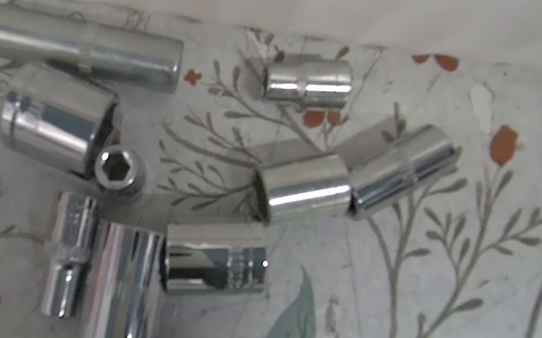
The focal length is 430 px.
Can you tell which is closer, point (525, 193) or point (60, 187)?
point (60, 187)

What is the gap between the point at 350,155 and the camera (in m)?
0.11

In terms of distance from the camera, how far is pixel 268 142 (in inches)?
4.24

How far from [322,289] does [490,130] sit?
0.06 meters

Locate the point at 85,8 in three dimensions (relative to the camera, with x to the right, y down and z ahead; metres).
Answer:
(-0.047, -0.038, 0.101)

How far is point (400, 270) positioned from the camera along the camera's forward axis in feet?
0.36

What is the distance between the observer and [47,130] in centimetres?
9.0

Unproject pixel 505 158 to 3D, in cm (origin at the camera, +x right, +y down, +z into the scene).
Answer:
(5.5, -0.2, 12.0)

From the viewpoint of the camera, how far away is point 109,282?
3.46 inches

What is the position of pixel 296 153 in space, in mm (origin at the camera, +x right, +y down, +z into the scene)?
(5, -3, 109)

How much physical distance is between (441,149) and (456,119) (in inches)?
0.45

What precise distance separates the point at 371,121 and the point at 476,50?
26 mm

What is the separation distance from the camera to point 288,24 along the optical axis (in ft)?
0.34

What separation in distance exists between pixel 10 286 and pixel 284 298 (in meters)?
0.06

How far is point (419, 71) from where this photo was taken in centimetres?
11.8

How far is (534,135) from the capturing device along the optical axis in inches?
4.81

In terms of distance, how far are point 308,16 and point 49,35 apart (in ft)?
0.19

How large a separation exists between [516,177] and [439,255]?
1.05 inches

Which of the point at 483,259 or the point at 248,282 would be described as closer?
the point at 248,282

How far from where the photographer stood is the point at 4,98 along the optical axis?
0.09 m
